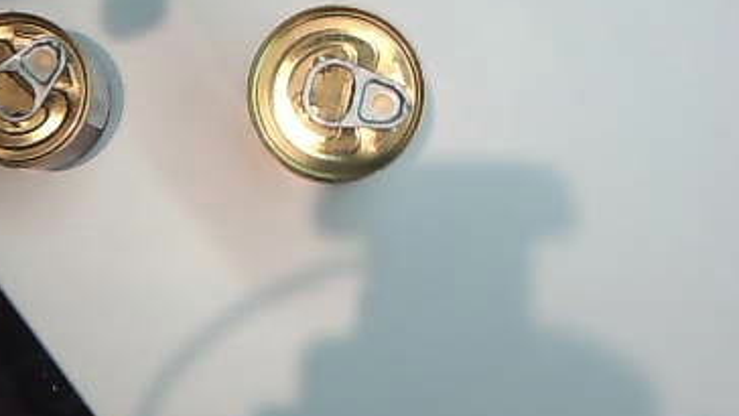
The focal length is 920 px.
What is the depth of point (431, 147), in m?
0.348
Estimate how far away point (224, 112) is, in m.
0.352
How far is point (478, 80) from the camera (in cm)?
34.9
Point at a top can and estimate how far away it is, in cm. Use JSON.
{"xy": [333, 92], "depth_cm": 28.1}
